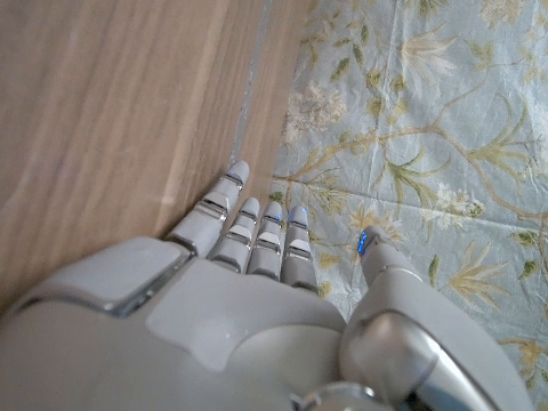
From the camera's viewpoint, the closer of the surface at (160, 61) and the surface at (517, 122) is the surface at (160, 61).
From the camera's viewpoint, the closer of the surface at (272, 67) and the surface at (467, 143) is the surface at (272, 67).
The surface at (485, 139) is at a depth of 42.5 cm.
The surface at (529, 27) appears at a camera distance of 42.1 cm.
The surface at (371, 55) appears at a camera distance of 47.0 cm.
